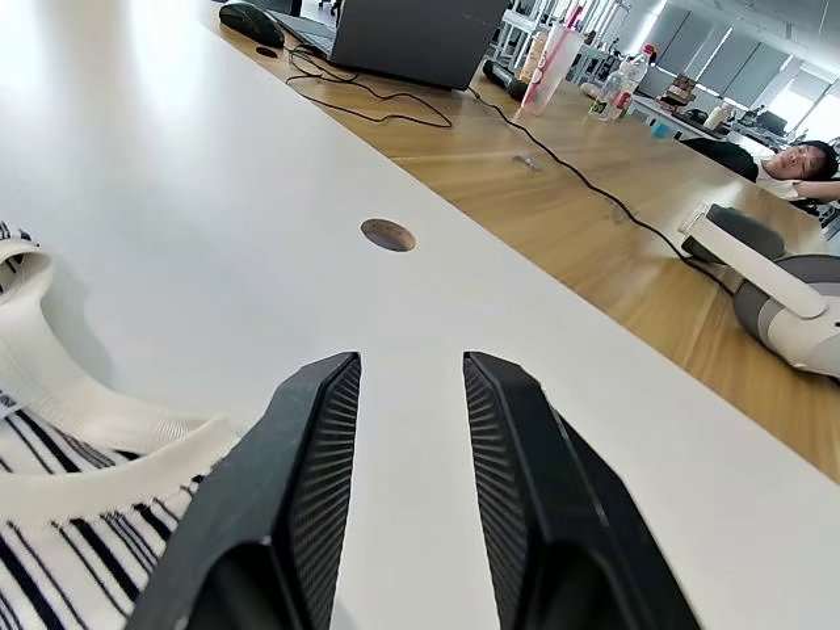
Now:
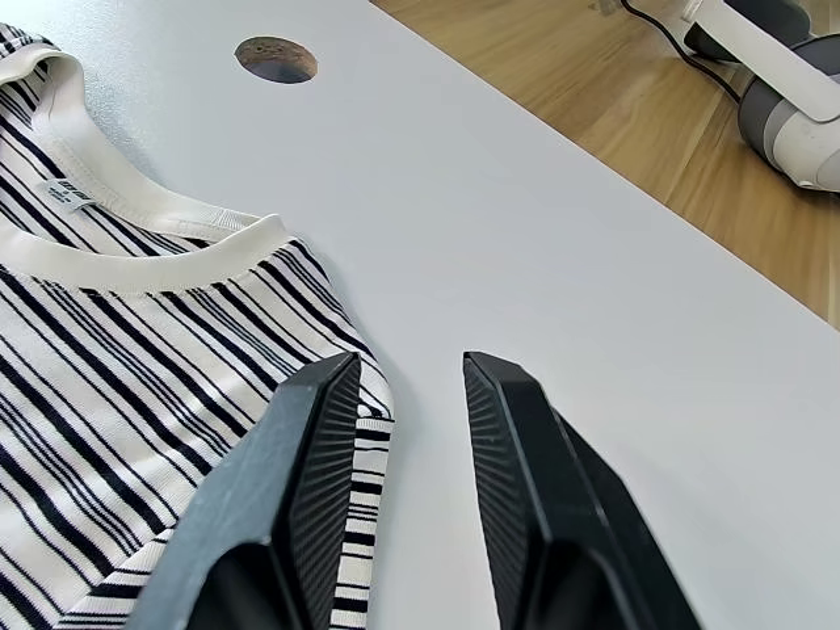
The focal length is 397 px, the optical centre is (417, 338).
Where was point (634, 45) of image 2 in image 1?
[642, 247]
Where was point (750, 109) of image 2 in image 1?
[743, 303]
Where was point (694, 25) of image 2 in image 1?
[690, 237]
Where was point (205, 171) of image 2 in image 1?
[339, 304]
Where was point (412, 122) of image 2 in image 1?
[483, 286]
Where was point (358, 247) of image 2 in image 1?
[448, 372]
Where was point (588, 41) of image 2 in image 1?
[606, 241]
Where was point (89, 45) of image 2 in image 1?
[261, 208]
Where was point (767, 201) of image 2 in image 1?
[768, 376]
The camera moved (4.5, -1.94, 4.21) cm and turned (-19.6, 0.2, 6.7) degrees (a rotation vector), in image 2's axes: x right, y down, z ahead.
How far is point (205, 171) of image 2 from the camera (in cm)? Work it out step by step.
Same point in image 1: (339, 304)
Lens distortion: small
Corrected for the turn = (339, 304) rotated by (19.6, -0.2, -6.7) degrees = (318, 168)
Shift in x = 318 - 205 = 113 px
Pixels from centre = 318 - 417 = -99 px
Depth = (focal length · move right - pixels from centre · move ahead) / shift = (397 · 4.5 - (-99) · 4.21) / 113 = (1786.5 - (-416.79)) / 113 = 2203.29 / 113 = 19.5 cm
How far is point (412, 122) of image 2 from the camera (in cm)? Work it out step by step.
Same point in image 1: (483, 286)
Lens distortion: small
Corrected for the turn = (483, 286) rotated by (19.6, -0.2, -6.7) degrees = (473, 127)
Shift in x = 473 - 412 = 61 px
Pixels from centre = 473 - 417 = 56 px
Depth = (focal length · move right - pixels from centre · move ahead) / shift = (397 · 4.5 - 56 · 4.21) / 61 = (1786.5 - 235.76) / 61 = 1550.74 / 61 = 25.4 cm
